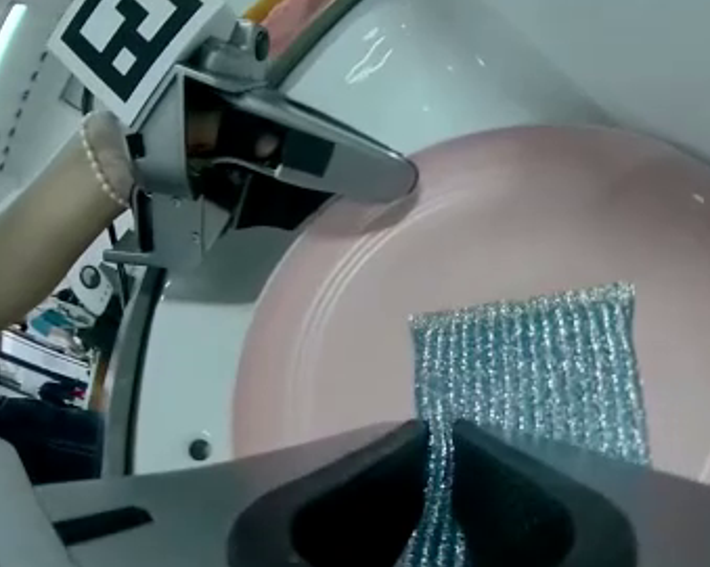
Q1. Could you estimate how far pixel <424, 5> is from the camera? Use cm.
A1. Roughly 17.8 cm.

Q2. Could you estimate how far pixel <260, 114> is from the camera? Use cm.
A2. Roughly 13.8 cm.

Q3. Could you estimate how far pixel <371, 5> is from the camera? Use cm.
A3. Roughly 19.8 cm.

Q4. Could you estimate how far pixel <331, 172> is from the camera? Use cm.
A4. Roughly 15.9 cm.

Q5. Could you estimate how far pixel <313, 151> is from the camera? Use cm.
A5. Roughly 15.1 cm.

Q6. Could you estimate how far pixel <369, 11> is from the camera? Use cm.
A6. Roughly 20.0 cm.

